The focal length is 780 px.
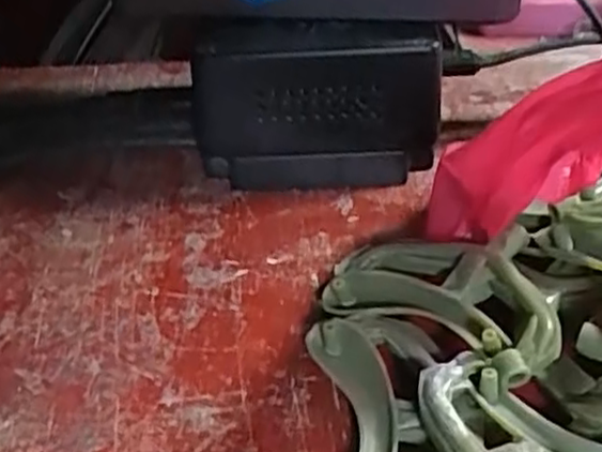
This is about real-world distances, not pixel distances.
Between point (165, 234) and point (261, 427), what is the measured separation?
83 millimetres

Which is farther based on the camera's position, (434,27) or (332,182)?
(332,182)

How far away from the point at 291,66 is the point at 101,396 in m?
0.11

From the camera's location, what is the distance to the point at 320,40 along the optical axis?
23.4 cm

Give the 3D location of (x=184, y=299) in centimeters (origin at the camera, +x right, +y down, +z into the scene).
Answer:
(-3.2, 2.0, 21.7)

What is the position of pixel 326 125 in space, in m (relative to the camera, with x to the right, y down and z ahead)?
(0.008, -0.031, 0.244)

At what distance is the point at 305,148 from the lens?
24.9 centimetres

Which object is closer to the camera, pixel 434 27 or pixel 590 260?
pixel 590 260

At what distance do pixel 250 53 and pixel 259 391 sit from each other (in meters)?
0.10

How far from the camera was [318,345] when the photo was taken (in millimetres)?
195

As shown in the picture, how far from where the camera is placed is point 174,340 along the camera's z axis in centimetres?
20.5

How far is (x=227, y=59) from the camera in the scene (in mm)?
231

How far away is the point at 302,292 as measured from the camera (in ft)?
0.71

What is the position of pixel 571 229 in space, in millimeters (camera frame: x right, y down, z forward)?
(69, 1, 197)

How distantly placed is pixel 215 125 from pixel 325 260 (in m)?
0.06

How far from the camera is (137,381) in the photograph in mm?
195

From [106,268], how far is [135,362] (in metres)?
0.04

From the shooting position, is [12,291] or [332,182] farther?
[332,182]

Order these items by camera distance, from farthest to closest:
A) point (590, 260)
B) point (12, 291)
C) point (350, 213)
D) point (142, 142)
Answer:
point (142, 142)
point (350, 213)
point (12, 291)
point (590, 260)

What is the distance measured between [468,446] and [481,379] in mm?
21

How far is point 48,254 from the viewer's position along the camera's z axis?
0.24 m

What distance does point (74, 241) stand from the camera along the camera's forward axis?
0.24m

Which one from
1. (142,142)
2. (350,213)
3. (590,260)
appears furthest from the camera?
(142,142)
